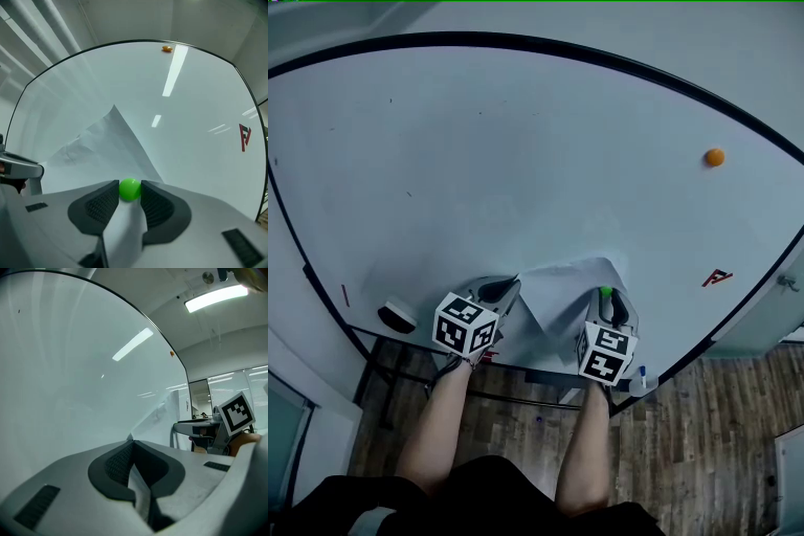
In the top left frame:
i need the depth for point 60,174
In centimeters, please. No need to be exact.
Approximately 12 centimeters
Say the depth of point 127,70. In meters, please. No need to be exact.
Approximately 0.17 meters
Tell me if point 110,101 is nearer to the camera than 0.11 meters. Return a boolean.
False
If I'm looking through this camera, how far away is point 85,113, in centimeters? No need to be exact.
Approximately 14 centimeters
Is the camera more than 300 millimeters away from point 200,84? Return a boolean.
False
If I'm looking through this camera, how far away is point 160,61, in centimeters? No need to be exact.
Approximately 17 centimeters
